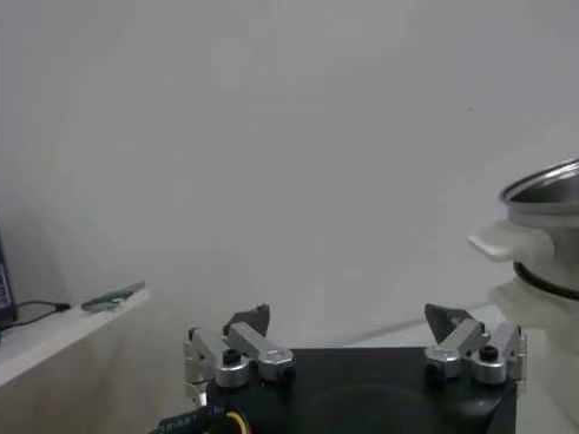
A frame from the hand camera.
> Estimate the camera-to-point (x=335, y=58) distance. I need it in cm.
Roughly 63.6 centimetres.
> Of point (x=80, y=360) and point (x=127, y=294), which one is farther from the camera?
Probably point (x=80, y=360).
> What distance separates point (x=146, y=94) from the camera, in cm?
Maybe 70.7 centimetres.
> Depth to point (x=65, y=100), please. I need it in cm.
It's roughly 73.8 centimetres from the lens.
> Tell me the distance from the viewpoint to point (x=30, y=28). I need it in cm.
Estimated at 73.9 centimetres.
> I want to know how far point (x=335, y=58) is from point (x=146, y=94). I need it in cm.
Straight line: 33.6 centimetres.
